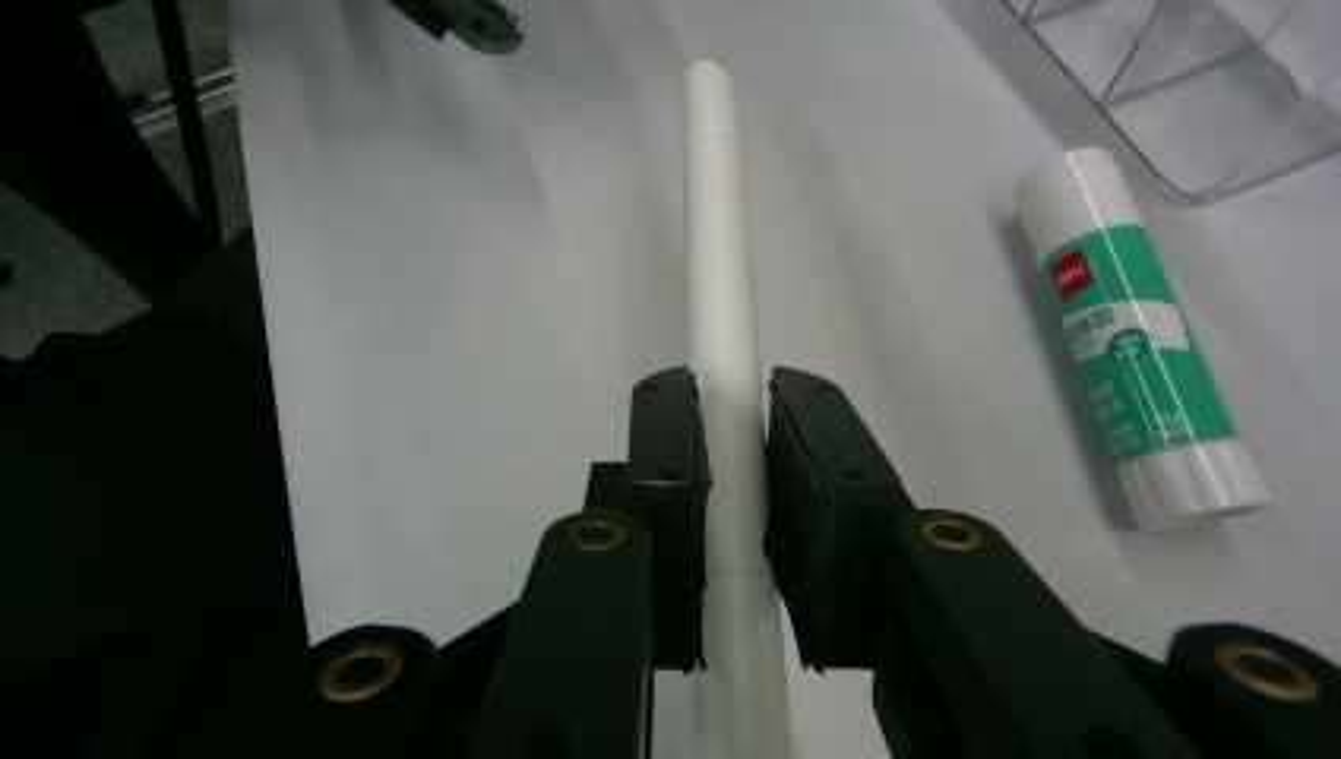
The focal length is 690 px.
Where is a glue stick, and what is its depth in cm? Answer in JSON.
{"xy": [1190, 479], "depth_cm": 14.7}
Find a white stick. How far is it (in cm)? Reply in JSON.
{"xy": [741, 716], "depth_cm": 7.4}
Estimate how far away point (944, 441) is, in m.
0.179
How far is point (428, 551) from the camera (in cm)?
18.1
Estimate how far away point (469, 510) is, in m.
0.184
